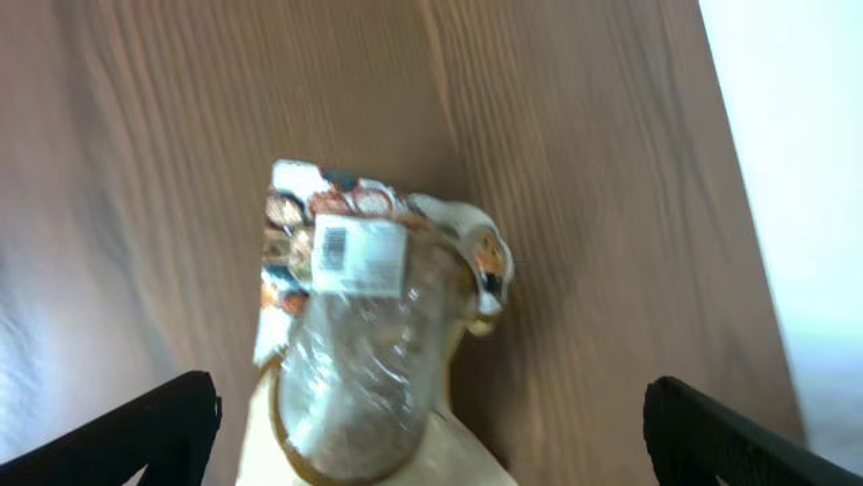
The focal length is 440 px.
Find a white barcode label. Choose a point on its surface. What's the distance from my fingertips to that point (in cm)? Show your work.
Where the fingertips would meet: pixel (430, 398), depth ≈ 9.5 cm
White barcode label: pixel (358, 255), depth ≈ 23.4 cm
Ahead = object depth − fingertip depth = 23.4 − 9.5 = 13.9 cm
Right of the fingertips ≈ -4.0 cm
Down from the fingertips ≈ -2.7 cm
Straight-line distance = √(ahead² + right² + down²) = √(13.9² + (-4.0)² + (-2.7)²) = 14.7 cm
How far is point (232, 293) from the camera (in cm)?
22.3
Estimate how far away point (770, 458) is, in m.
0.060
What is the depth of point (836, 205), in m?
0.410
